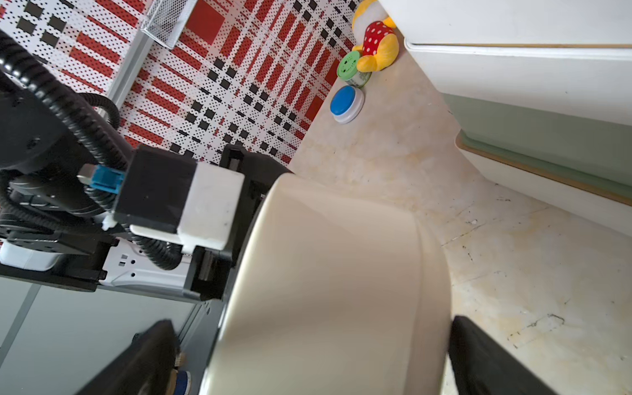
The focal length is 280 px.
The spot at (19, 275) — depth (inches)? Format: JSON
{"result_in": 13.7}
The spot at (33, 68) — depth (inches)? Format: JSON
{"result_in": 4.5}
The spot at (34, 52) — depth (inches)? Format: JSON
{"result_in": 19.0}
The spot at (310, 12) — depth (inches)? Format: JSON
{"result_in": 28.2}
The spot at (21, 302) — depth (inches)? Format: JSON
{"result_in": 26.1}
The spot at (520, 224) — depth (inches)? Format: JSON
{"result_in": 14.3}
